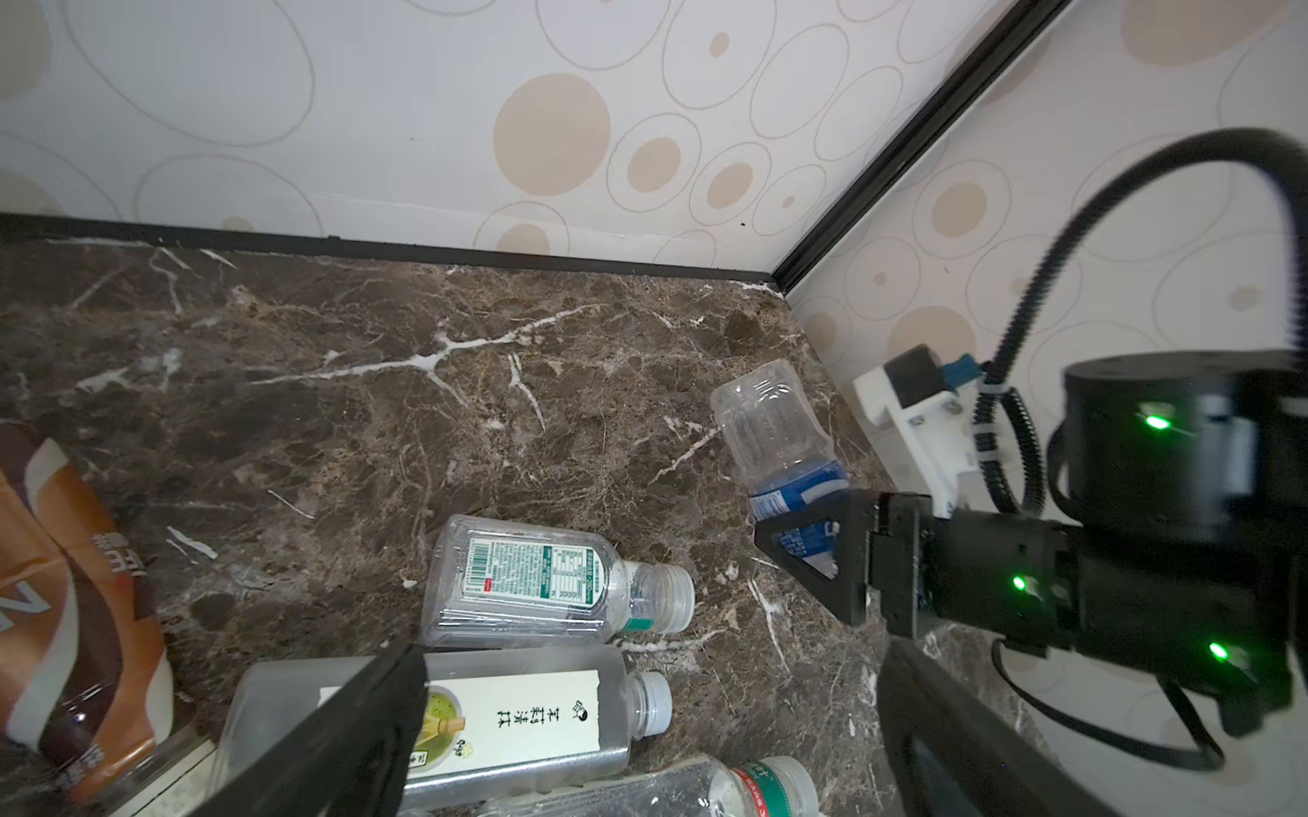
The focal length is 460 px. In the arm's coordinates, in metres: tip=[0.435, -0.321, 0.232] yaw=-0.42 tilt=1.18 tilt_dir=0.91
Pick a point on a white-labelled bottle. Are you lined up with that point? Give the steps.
White-labelled bottle: pixel (509, 713)
Spot straight below the gripper: (471, 732)
Gap right in the image ≈ 0.016 m
Gap up in the image ≈ 0.007 m
Image right, in the arm's axes = (cos(yaw), sin(yaw)) = (cos(-0.42), sin(-0.42)) = (0.913, -0.408)
Image up, in the arm's axes = (-sin(yaw), cos(yaw)) = (0.408, 0.913)
Move = gap right × image right + gap up × image up = 0.016 × (0.913, -0.408) + 0.007 × (0.408, 0.913) = (0.017, 0.000) m
Target = tip + move = (0.435, -0.321) + (0.017, 0.000) = (0.452, -0.321) m
Length of the move = √(0.017² + 0.000²) = 0.017 m
Lined up (within 0.02 m)? 0.017 < 0.02, so yes
